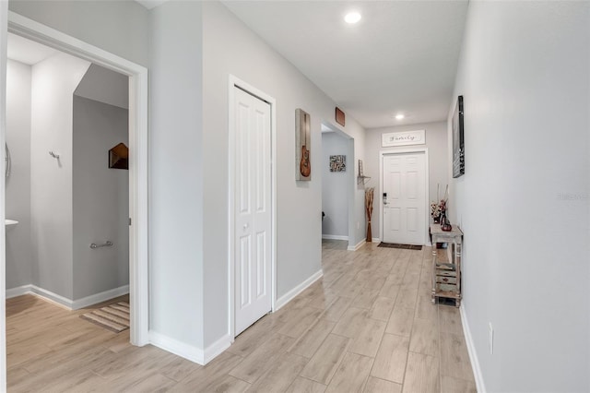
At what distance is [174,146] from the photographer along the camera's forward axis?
213 cm

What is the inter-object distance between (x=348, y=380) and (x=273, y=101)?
2.43 metres

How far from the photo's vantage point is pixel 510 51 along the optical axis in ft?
3.55

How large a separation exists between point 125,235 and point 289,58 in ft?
9.33

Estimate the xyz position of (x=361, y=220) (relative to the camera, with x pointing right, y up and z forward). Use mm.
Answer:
(1465, -536, 6227)

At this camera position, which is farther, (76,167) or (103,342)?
(76,167)

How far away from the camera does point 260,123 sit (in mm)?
2699

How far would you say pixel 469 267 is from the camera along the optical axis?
2303 millimetres

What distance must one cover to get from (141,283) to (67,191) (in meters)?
1.61

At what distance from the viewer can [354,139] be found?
5652mm

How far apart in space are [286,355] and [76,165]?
284cm

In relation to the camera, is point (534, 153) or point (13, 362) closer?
point (534, 153)

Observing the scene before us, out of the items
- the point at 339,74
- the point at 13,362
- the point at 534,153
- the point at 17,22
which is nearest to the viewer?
the point at 534,153

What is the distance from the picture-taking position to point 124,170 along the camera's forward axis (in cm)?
345

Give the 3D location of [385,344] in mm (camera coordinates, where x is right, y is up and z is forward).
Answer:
(709, -1156, 2219)

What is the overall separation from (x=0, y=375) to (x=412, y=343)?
2.39 meters

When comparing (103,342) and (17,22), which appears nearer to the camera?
(17,22)

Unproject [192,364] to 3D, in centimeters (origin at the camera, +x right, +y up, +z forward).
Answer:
(-72, -117, 198)

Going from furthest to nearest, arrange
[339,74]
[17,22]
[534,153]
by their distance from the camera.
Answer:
1. [339,74]
2. [17,22]
3. [534,153]

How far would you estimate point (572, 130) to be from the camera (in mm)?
634

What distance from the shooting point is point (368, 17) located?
237 centimetres

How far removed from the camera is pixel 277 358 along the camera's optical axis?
80.4 inches

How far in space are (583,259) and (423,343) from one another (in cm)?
197
